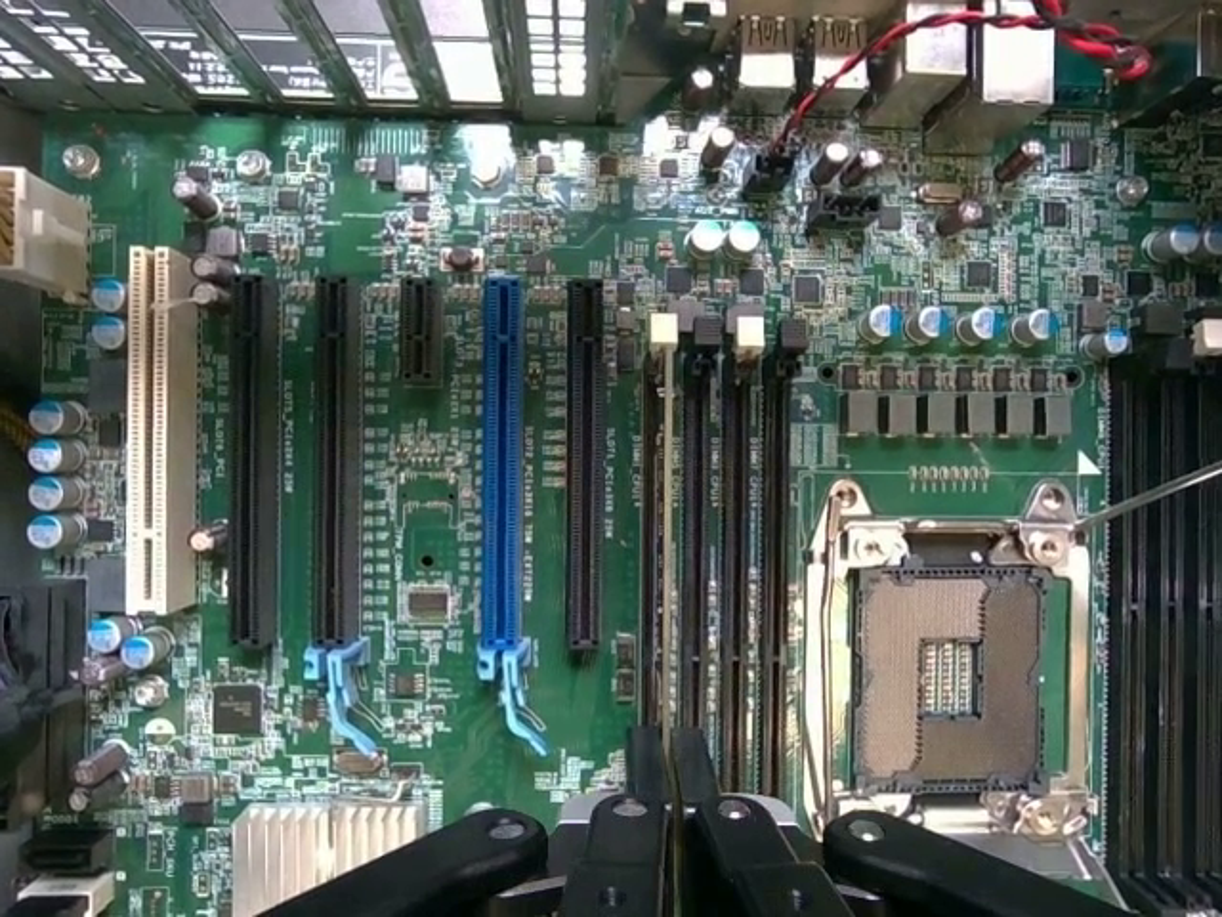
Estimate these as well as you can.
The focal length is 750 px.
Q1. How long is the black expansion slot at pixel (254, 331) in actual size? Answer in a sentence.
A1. I'd guess 9 cm.

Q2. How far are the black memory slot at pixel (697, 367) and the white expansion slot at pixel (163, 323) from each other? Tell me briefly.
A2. Roughly 13 cm.

